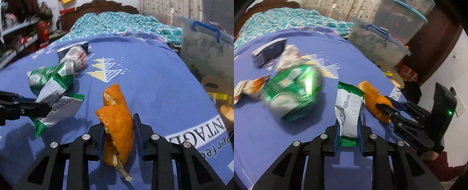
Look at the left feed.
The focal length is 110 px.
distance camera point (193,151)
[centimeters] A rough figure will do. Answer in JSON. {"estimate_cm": 5}
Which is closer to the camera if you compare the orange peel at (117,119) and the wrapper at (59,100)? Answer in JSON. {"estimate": "orange peel"}
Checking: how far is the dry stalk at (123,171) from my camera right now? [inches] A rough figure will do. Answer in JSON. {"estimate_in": 3}
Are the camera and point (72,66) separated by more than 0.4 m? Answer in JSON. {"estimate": false}
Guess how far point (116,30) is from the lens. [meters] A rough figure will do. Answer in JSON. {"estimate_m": 0.76}
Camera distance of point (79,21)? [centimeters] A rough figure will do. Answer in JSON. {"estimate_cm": 157}
